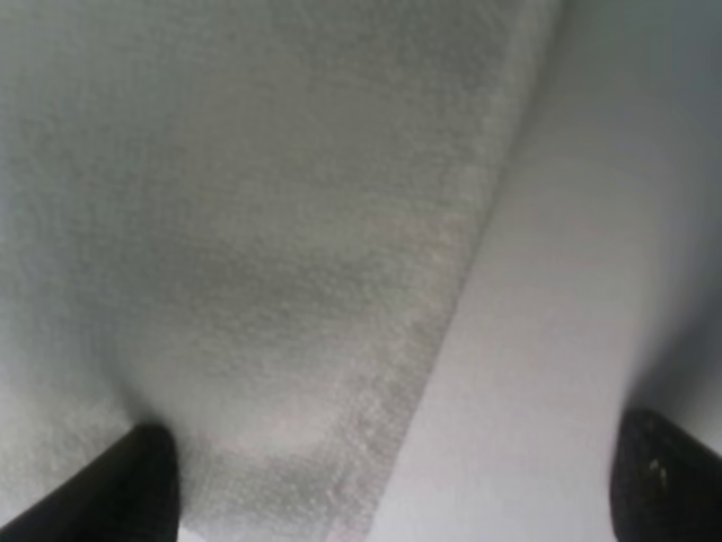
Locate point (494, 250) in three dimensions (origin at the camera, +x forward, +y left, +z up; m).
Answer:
(0.106, -0.020, 0.004)

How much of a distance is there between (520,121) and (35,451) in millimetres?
100

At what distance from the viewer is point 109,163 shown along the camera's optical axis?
10.4 centimetres

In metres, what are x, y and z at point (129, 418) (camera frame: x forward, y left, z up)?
(0.119, 0.041, -0.025)

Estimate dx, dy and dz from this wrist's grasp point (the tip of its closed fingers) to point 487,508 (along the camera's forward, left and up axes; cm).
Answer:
(0.0, -1.8, -1.2)

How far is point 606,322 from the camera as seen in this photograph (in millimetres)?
109

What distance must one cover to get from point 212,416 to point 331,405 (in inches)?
0.81

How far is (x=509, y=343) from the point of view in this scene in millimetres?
111

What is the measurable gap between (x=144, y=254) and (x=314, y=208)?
0.028m

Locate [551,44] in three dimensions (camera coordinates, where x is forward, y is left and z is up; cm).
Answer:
(9.5, -2.5, 3.2)

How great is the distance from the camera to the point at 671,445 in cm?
10.3

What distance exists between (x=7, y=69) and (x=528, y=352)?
9.0 cm

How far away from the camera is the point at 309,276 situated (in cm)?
10.9

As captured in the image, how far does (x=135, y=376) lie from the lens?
116mm

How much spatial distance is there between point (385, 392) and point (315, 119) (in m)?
0.047

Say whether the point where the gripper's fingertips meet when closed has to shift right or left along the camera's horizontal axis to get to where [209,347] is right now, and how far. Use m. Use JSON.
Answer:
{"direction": "left", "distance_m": 0.030}

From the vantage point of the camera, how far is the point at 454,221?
105 mm

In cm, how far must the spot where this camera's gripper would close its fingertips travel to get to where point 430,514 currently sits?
1.6

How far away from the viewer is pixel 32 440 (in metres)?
0.122

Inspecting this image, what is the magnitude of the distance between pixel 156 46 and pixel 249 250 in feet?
0.105

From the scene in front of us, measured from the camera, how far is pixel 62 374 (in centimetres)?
11.7
